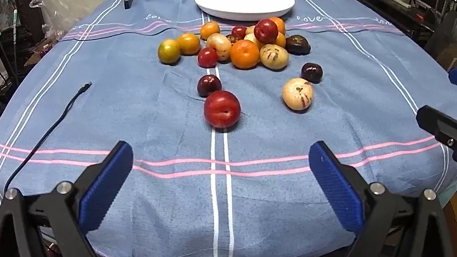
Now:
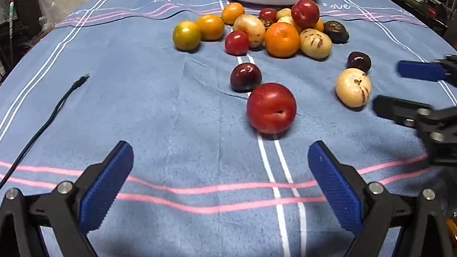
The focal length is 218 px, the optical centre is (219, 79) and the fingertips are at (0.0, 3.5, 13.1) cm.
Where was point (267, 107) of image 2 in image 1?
[215, 108]
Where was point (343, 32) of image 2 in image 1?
[304, 45]
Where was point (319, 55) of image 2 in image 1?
[276, 66]
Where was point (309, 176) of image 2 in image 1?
[242, 158]
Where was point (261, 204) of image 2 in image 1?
[201, 172]
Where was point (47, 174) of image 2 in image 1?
[62, 154]
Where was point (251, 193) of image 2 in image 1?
[196, 165]
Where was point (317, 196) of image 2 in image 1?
[244, 172]
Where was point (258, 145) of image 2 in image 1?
[210, 136]
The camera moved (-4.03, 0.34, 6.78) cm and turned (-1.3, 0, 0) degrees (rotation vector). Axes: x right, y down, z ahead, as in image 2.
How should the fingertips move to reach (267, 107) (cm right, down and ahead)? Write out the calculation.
Same point in image 1: (215, 108)
Lens distortion: small
Corrected for the turn = (215, 108) rotated by (1.3, 0, 0) degrees = (215, 103)
Shift in x = 215 - 267 = -52 px
Pixels from centre = 215 - 219 = -4 px
Depth = (focal length × move right - pixels from centre × move ahead) / shift = (218 × (-4.03) - (-4) × 6.78) / (-52) = (-878.54 - (-27.12)) / (-52) = -851.42 / (-52) = 16.4 cm
Right of the camera = (x - centre x) × depth / focal length = (267 - 219) × 16.4 / 218 = 3.6 cm
Down from the camera = (y - centre y) × depth / focal length = (107 - 79) × 16.4 / 218 = 2.1 cm
Offset = (right, down, depth) - fingertips = (3.6, 2.1, 16.4) - (0.0, 3.5, 13.1) = (3.6, -1.4, 3.3) cm
Is that point where the fingertips would close? no
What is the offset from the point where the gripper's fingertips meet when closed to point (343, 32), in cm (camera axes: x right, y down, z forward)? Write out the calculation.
Same point in image 1: (304, 45)
Lens distortion: too large to triangulate
Depth by eye ≈ 28.3 cm
Right of the camera ≈ 18.4 cm
Down from the camera ≈ -7.0 cm
Offset = (right, down, depth) - fingertips = (18.4, -7.0, 28.3) - (0.0, 3.5, 13.1) = (18.4, -10.5, 15.2) cm
Is that point where the fingertips would close? no
